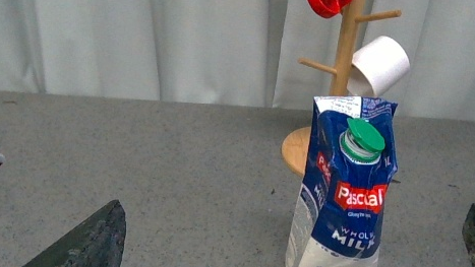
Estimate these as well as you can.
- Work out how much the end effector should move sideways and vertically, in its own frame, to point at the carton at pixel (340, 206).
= Right: 52 millimeters, down: 118 millimeters
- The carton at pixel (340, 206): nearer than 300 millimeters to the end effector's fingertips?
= Yes
